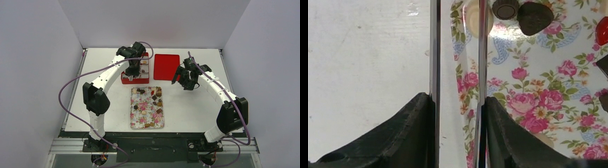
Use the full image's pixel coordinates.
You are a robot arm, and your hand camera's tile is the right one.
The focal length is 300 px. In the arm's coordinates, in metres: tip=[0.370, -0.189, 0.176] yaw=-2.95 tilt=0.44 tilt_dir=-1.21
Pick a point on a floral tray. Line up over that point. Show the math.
Floral tray: pixel (523, 85)
Spot straight below the gripper: (477, 16)
Error right in the picture ~ 0.050 m
Error up in the picture ~ -0.079 m
Picture right, in the arm's axes = (cos(yaw), sin(yaw)) = (cos(-2.95), sin(-2.95)) = (-0.982, -0.190)
Picture up, in the arm's axes = (-sin(yaw), cos(yaw)) = (0.190, -0.982)
Move = error right * picture right + error up * picture up = 0.050 * (-0.982, -0.190) + (-0.079) * (0.190, -0.982) = (-0.064, 0.068) m
Target = tip + move = (0.370, -0.189) + (-0.064, 0.068) = (0.306, -0.121) m
Length of the move = sqrt((-0.064)**2 + 0.068**2) = 0.093 m
Lined up before the move (within 0.02 m)? 0.093 >= 0.02, so no
